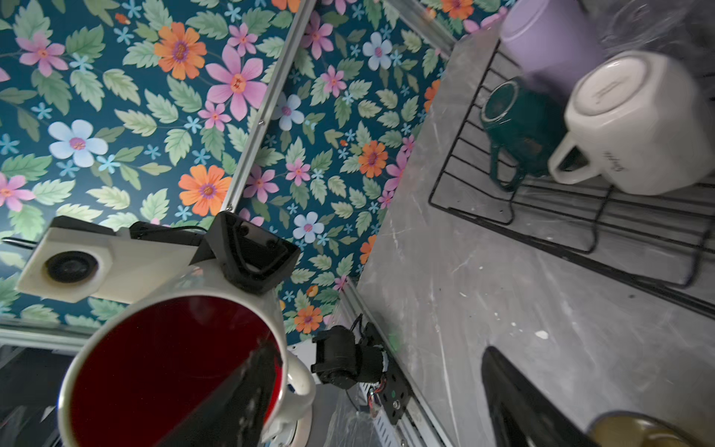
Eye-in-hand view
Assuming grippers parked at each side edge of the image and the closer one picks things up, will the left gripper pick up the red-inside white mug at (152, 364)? yes
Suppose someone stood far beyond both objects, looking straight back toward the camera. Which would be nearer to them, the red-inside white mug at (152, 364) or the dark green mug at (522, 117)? the dark green mug
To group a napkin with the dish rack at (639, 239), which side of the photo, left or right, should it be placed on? right
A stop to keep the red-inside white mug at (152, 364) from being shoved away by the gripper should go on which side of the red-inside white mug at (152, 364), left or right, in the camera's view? left
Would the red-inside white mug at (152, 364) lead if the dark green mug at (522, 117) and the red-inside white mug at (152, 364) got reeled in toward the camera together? yes
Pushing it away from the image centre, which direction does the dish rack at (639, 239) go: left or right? right
